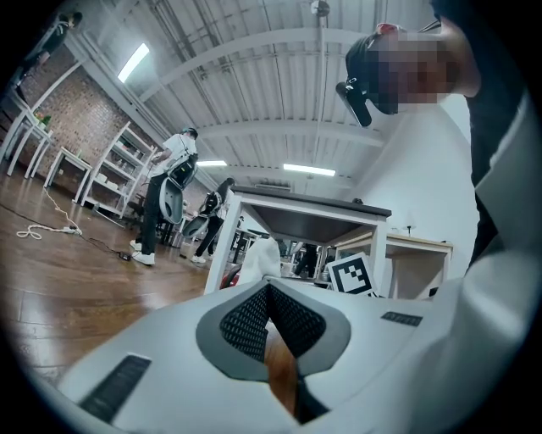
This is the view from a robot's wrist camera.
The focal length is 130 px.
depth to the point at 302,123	2.21 metres.
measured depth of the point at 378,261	0.44 metres.
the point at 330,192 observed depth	4.51 metres.
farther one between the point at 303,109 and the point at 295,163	The point at 295,163.
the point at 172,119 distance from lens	2.62 metres.
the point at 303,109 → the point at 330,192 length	3.23 metres.
